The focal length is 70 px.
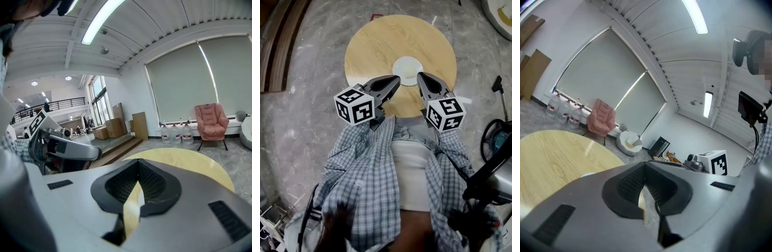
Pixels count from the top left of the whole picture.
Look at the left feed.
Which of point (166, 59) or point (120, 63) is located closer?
point (166, 59)

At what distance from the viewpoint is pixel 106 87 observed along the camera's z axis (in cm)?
361.2

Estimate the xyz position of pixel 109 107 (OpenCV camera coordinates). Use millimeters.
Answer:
(-1073, -1140, 4591)

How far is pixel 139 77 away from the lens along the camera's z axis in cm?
213.4

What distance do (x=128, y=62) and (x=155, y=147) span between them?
2.929 metres

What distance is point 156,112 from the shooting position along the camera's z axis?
2.177 metres

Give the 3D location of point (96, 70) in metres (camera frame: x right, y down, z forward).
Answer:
(-1.061, -1.844, 2.169)

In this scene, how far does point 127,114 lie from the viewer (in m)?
2.982

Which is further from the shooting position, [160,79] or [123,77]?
[123,77]

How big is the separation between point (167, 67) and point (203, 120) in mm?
1692

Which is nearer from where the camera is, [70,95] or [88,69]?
[88,69]

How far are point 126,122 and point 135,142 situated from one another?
982 millimetres

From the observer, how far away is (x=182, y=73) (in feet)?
4.318

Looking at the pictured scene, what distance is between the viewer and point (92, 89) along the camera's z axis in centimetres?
599.7

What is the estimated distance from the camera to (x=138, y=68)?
6.810 feet

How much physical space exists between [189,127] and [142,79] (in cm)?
196.7

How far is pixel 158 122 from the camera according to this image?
2.181 metres
